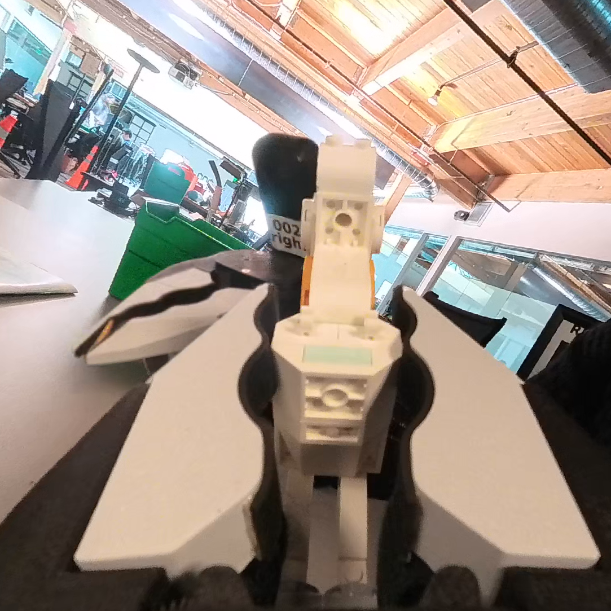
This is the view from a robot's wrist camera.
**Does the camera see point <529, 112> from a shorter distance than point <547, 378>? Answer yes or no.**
no

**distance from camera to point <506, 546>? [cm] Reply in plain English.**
Point <506, 546> sits about 5.9 cm away.

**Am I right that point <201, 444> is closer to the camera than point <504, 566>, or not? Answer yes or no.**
no

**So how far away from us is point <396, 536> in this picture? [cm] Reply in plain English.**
It's about 27.0 cm away.

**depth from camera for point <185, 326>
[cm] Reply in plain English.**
Approximately 24.0 cm.

